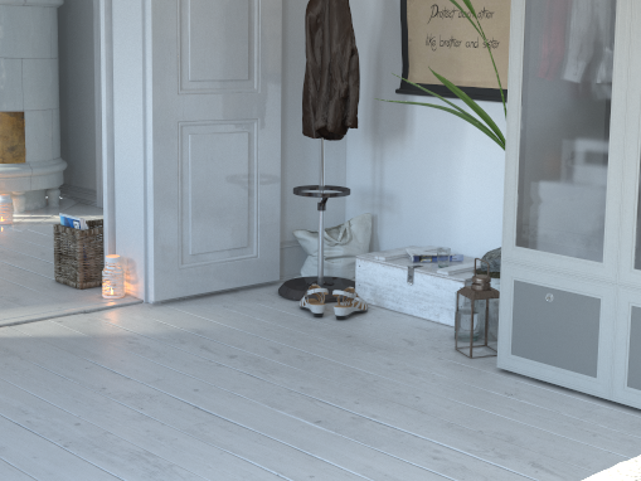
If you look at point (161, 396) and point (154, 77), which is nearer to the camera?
point (161, 396)

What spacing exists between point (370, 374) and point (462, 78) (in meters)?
1.57

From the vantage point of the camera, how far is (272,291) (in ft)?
16.6

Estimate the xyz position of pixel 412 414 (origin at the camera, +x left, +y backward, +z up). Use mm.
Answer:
(-283, -3427, -534)

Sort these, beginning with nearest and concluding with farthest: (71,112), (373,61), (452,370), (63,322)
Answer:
(452,370), (63,322), (373,61), (71,112)

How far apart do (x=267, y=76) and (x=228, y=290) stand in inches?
38.2

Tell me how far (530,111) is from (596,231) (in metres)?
0.77

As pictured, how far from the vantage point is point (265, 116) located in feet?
16.4

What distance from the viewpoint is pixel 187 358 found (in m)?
4.04

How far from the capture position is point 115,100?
15.9 feet

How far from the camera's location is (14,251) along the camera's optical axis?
19.5ft

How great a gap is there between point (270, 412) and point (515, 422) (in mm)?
751

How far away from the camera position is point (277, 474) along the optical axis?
2990mm

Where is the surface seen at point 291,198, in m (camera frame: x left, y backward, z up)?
(0.13, -5.28, 0.20)

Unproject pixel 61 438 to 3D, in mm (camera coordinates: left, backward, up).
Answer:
(724, -3259, -557)

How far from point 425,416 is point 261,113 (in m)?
2.00

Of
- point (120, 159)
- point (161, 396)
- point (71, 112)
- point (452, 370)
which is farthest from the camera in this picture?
point (71, 112)

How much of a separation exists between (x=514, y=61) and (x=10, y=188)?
13.6 ft

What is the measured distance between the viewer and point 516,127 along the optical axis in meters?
3.69

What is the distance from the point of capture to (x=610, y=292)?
348 centimetres

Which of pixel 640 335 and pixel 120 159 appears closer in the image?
pixel 640 335

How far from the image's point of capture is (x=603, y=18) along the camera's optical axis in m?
6.12

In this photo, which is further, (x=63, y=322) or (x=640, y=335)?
(x=63, y=322)
